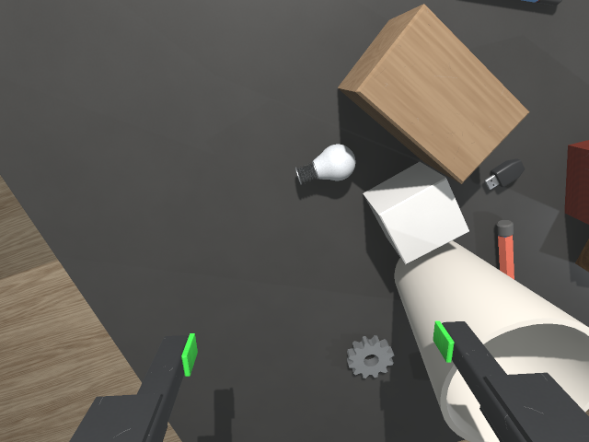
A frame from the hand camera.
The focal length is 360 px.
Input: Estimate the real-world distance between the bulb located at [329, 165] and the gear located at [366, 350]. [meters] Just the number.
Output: 0.156
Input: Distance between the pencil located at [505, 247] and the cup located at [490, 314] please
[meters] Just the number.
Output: 0.109
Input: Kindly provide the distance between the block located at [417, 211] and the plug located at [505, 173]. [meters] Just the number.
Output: 0.077
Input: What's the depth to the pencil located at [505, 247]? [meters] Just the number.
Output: 0.255
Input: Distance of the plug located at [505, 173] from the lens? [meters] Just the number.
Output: 0.236
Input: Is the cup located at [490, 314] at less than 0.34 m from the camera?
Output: yes
